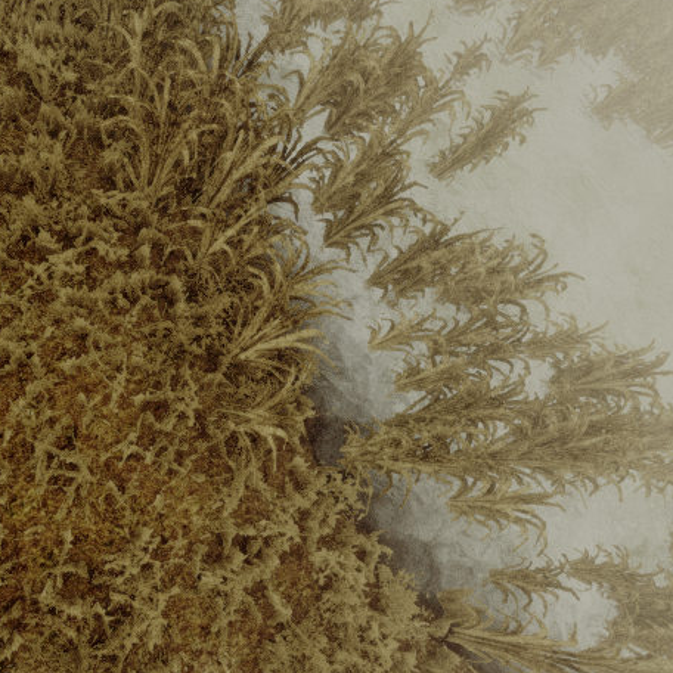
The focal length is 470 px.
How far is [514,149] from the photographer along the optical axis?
31.9 feet

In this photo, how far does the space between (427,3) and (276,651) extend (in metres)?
11.2

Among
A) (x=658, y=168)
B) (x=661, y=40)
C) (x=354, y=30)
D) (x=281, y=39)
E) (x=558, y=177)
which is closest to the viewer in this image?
(x=281, y=39)

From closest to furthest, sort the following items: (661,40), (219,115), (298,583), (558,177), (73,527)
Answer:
(73,527) → (219,115) → (298,583) → (558,177) → (661,40)

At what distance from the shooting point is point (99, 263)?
4.61 meters

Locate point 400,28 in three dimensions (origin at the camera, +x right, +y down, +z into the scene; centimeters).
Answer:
(119, -582, 870)

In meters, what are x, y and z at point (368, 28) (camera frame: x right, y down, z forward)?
(0.54, -5.48, 8.14)

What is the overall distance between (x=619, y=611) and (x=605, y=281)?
5961 millimetres

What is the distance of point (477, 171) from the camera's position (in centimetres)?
881

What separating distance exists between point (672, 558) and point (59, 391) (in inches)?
357

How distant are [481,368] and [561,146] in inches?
261

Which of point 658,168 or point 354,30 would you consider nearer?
point 354,30

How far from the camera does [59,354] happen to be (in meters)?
4.25

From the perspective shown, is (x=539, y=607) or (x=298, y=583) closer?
(x=298, y=583)

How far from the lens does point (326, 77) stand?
17.6ft

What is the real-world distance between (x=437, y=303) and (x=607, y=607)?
486 centimetres

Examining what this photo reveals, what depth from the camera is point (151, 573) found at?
4.09 metres

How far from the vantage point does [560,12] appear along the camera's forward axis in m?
9.79

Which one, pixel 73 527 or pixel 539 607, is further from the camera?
pixel 539 607

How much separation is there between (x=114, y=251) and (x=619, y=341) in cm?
933

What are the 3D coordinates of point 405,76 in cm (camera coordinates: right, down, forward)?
(88, -342, 607)

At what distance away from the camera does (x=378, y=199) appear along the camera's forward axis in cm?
526

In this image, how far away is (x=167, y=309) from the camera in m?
4.86
